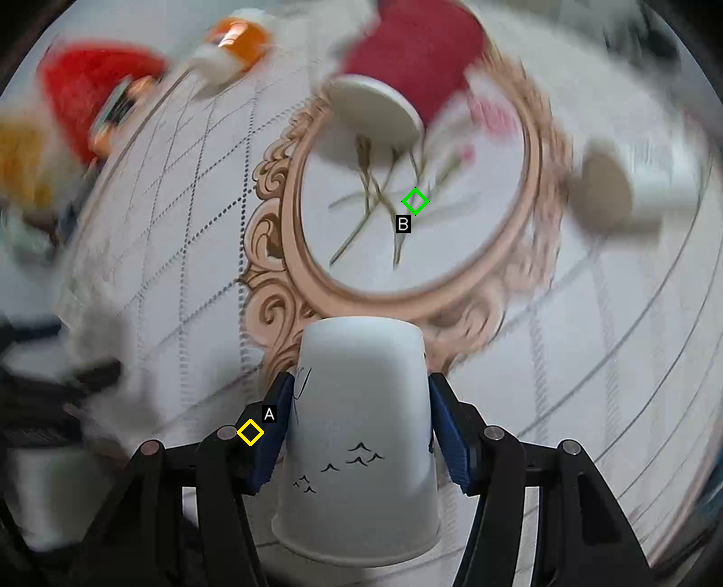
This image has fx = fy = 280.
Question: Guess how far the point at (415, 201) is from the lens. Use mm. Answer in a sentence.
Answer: The camera is 166 millimeters from the point at (415, 201).

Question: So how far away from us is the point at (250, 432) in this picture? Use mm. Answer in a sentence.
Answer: It's roughly 74 millimeters from the lens.

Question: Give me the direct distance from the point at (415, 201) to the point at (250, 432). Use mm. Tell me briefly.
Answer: 155 millimeters or so.

